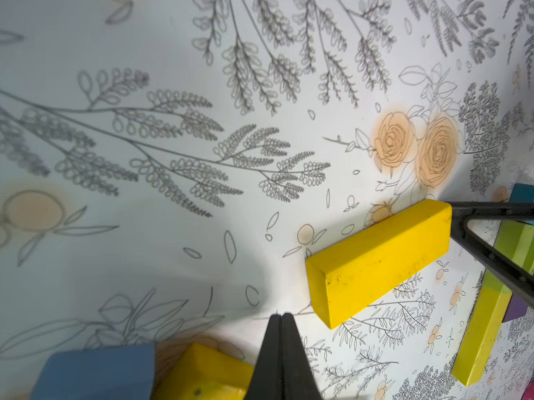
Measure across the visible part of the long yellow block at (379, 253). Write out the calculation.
Real size ≈ 3.2 cm
Endpoints: (364, 230), (399, 283)
Apparent size = sqrt((399 - 364)^2 + (283 - 230)^2) = 64 px
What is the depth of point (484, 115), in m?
0.15
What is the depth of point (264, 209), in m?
0.09
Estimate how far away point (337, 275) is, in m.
0.10
